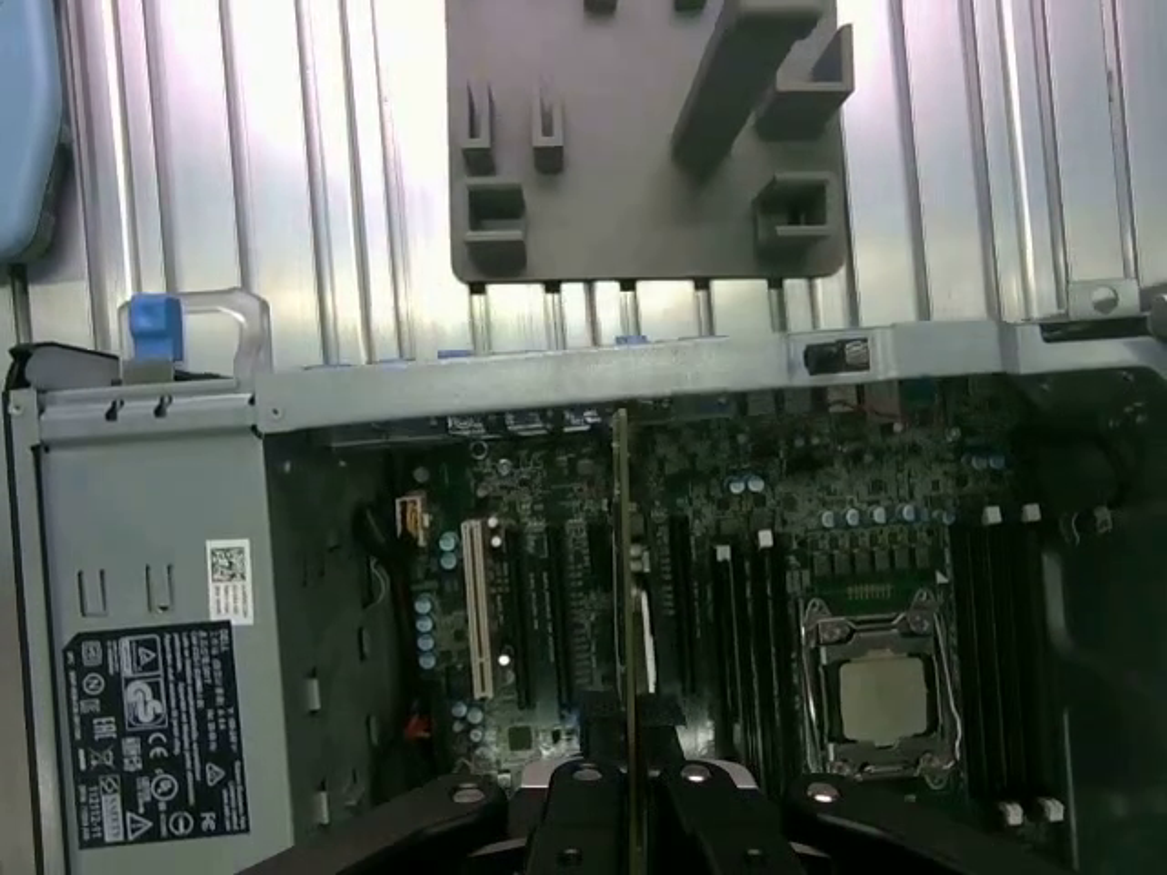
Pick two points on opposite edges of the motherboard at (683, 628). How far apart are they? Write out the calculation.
Real size ≈ 31.5 cm
Opposite edges: (414, 646), (1032, 605)
Size in the image = sqrt((1032 - 414)^2 + (646 - 605)^2) = 619 px
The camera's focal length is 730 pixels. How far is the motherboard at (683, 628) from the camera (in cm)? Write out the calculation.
Depth = focal length * real size / size in the image = 730 * 31.5 / 619 = 37.1 cm
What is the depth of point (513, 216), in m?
0.365
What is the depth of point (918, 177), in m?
0.387
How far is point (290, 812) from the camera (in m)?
0.216
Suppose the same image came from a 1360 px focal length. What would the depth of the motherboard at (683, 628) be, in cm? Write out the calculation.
Depth = focal length * real size / size in the image = 1360 * 31.5 / 619 = 69.2 cm
